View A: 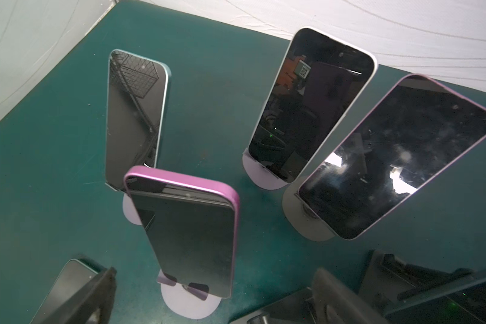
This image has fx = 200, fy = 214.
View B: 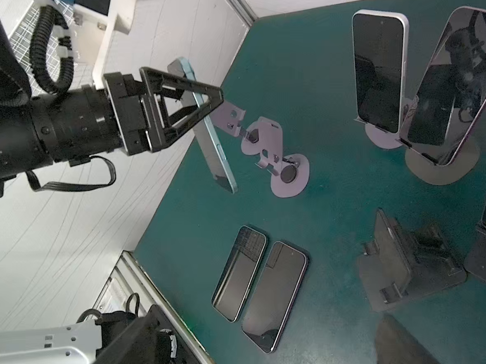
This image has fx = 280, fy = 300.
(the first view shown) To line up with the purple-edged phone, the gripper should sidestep right.
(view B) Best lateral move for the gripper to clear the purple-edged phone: left.
